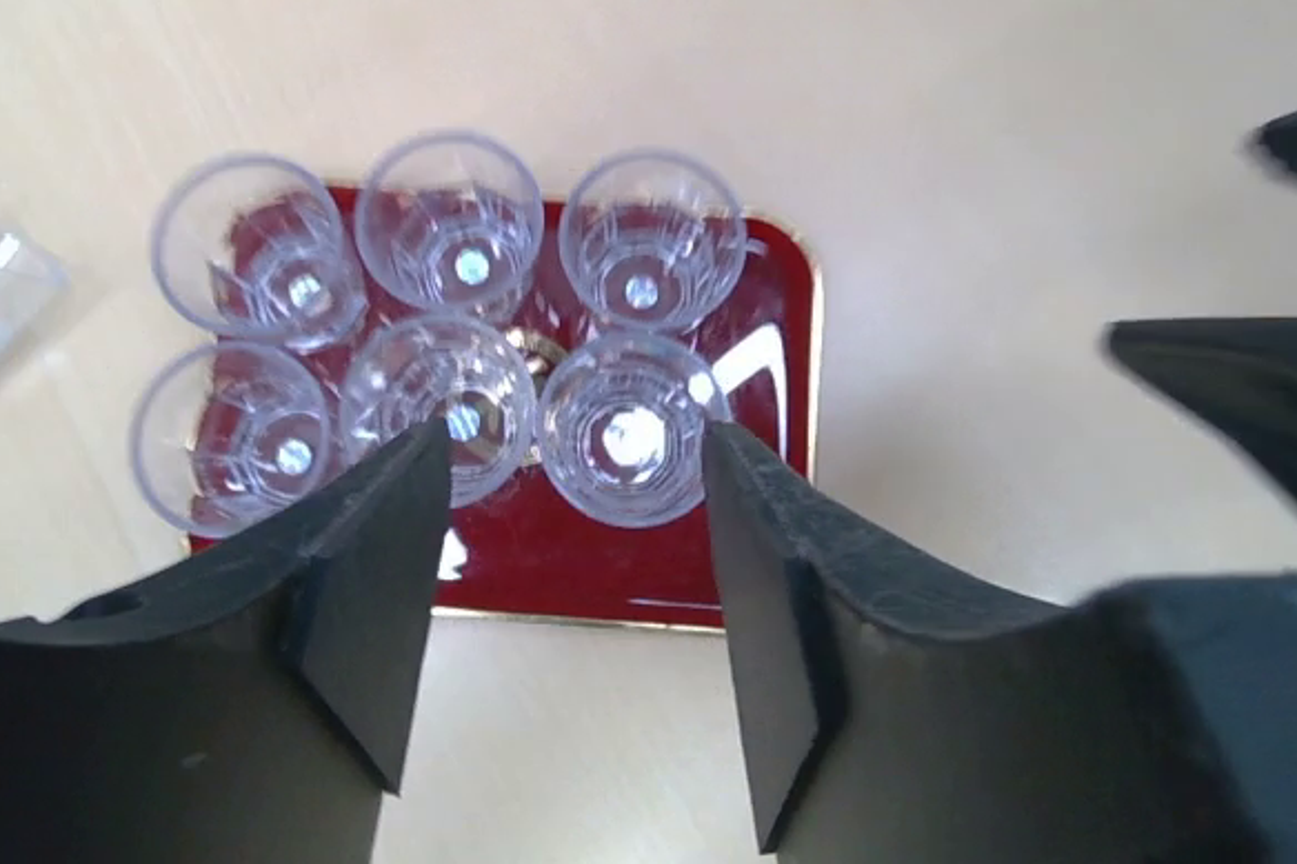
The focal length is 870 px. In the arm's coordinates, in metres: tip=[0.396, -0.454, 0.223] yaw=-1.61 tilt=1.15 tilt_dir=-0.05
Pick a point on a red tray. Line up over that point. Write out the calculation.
Red tray: at (531, 554)
Where the gripper would land: (577, 516)
Offset right in the picture ~ -0.017 m
Offset up in the picture ~ -0.014 m
Picture right, in the arm's axes = (cos(yaw), sin(yaw)) = (cos(-1.61), sin(-1.61)) = (-0.039, -0.999)
Picture up, in the arm's axes = (-sin(yaw), cos(yaw)) = (0.999, -0.039)
Move = offset right * picture right + offset up * picture up = -0.017 * (-0.039, -0.999) + (-0.014) * (0.999, -0.039) = (-0.013, 0.018) m
Goal = tip + move = (0.396, -0.454) + (-0.013, 0.018) = (0.383, -0.436) m
Distance to move = sqrt((-0.013)**2 + 0.018**2) = 0.022 m
Already lined up (within 0.02 m)? 0.022 >= 0.02, so no
